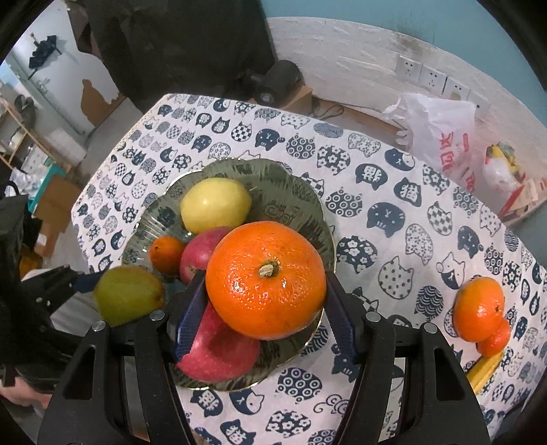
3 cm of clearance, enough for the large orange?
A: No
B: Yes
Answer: A
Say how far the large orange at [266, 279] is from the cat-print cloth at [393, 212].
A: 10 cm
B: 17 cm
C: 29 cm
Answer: B
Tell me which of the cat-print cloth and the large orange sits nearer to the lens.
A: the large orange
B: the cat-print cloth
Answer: A
